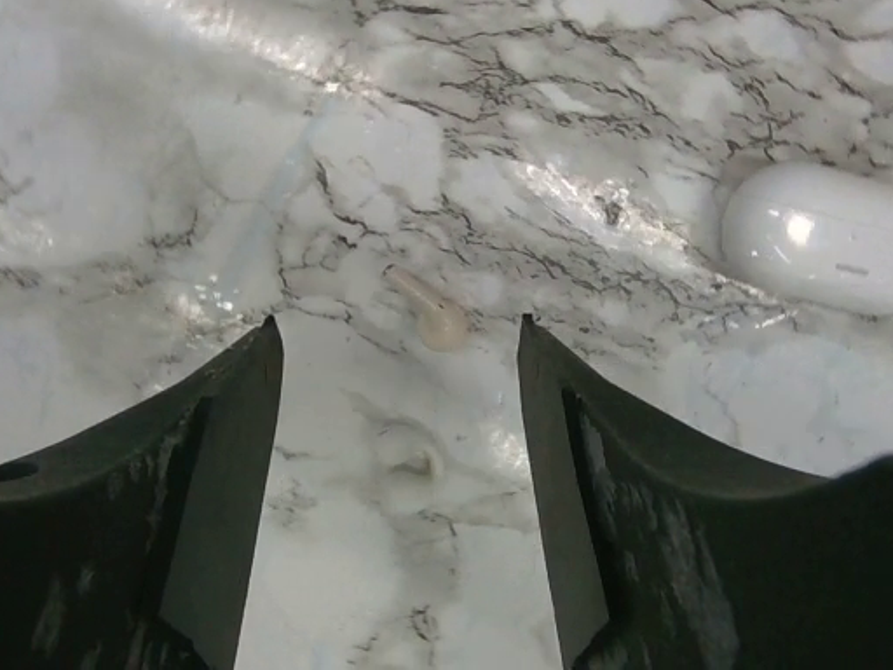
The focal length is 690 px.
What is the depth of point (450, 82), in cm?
21.0
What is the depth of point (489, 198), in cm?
21.5
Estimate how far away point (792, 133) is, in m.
0.214
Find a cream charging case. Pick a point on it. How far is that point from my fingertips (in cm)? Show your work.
Where the fingertips would meet: pixel (398, 345), depth ≈ 14.9 cm
Cream charging case: pixel (811, 232), depth ≈ 19.4 cm
Ahead = object depth − fingertip depth = 19.4 − 14.9 = 4.5 cm
Right of the fingertips ≈ 11.6 cm
Down from the fingertips ≈ -2.6 cm
Total distance = √(ahead² + right² + down²) = √(4.5² + 11.6² + (-2.6)²) = 12.7 cm
